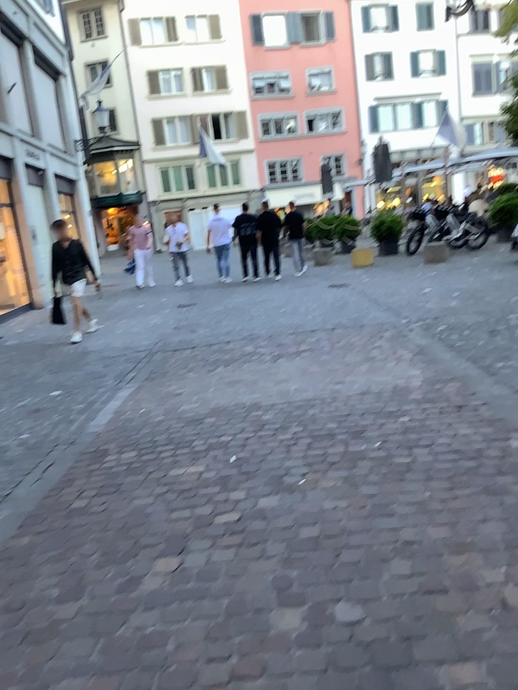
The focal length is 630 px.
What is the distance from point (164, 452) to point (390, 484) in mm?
1455

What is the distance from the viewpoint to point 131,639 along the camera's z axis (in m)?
1.98

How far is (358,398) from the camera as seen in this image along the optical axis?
433 cm

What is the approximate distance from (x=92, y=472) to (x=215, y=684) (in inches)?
80.9

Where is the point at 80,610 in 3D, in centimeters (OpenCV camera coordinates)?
(-62, 93, 220)

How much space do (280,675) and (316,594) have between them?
1.27ft

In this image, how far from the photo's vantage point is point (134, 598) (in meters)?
2.22

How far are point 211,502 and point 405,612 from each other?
3.98ft

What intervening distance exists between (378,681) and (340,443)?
74.4 inches

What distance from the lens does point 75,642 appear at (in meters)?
2.02

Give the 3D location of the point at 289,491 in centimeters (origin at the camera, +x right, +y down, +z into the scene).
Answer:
(14, 69, 296)

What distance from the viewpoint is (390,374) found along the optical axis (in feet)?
16.0

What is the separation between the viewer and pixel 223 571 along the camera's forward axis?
231cm

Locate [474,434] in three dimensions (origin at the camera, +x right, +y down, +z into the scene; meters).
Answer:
(1.18, 0.49, 3.46)

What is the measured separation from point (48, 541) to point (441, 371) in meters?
3.19

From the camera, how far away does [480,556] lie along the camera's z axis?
7.22 feet

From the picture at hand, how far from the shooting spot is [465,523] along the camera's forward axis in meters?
2.45

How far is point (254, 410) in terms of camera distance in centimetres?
434
